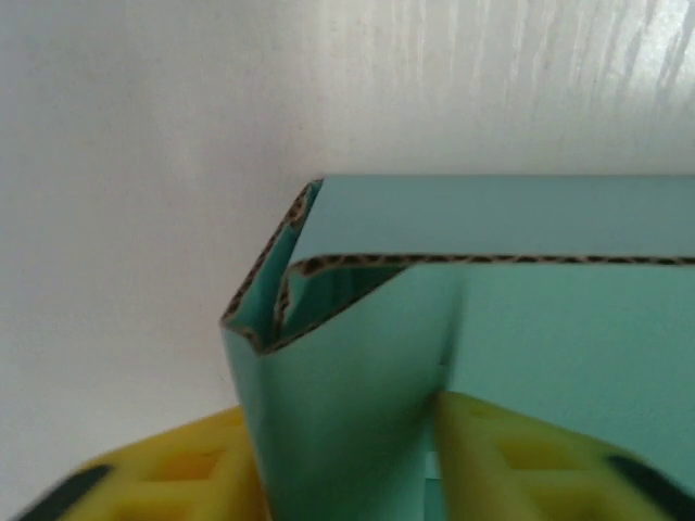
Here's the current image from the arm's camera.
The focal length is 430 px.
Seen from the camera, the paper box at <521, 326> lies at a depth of 0.095 meters.
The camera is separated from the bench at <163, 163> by 0.086 meters.
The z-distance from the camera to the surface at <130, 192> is 0.091 meters.
